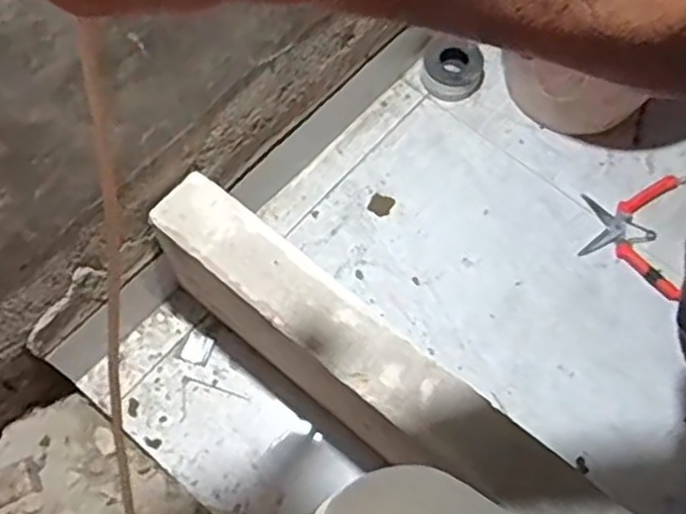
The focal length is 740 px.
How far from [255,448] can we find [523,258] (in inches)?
16.38

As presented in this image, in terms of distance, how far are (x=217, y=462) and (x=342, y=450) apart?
0.142m

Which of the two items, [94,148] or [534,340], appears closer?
[94,148]

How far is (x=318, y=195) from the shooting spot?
3.246 feet

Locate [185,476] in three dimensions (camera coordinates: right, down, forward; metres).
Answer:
(-0.179, 0.249, 0.840)

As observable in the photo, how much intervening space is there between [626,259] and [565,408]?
21.7 centimetres

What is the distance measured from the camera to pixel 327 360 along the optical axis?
696mm

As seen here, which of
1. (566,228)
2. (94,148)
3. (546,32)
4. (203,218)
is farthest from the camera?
(566,228)

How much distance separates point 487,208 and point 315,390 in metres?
0.341

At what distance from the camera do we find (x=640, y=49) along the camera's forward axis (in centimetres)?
31.4

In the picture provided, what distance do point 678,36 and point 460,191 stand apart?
70.2 cm

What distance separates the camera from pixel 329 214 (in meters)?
0.979

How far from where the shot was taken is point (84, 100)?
587 millimetres

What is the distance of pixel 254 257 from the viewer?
733 millimetres

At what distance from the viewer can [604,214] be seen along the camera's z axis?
0.994m

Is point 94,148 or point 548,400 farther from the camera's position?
point 548,400

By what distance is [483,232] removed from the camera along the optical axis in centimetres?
97.8

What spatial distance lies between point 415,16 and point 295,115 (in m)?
0.603

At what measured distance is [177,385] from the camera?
2.884ft

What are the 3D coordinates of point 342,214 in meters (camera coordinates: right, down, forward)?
(-0.001, -0.056, 0.978)

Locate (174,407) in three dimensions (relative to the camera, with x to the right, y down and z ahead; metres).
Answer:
(-0.197, 0.175, 0.865)

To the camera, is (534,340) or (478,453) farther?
(534,340)

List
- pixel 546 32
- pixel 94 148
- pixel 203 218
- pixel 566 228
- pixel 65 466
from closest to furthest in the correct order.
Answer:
pixel 546 32
pixel 94 148
pixel 203 218
pixel 65 466
pixel 566 228
